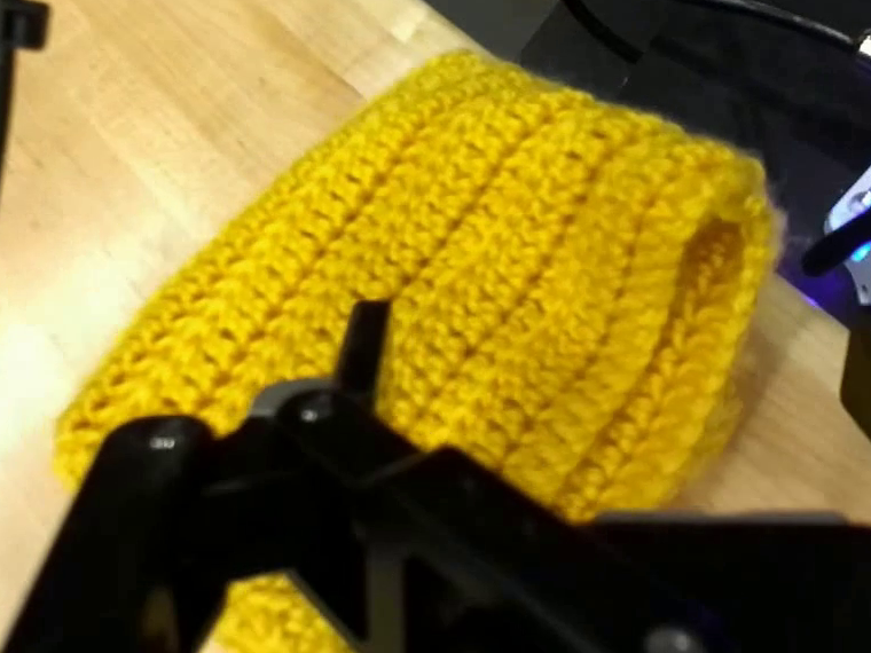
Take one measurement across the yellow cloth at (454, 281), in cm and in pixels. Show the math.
Actual size: about 15.2 cm
Edge pixels: (190, 262), (753, 303)
Apparent size = sqrt((753 - 190)^2 + (303 - 262)^2) = 564 px
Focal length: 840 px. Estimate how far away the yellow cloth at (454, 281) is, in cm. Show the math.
Distance from the camera = focal length * actual size / apparent size = 840 * 15.2 / 564 = 22.6 cm
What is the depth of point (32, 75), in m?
0.333
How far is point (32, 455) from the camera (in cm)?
26.6
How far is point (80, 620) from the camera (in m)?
0.079
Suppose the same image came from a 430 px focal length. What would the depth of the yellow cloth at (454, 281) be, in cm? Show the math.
Distance from the camera = focal length * actual size / apparent size = 430 * 15.2 / 564 = 11.6 cm
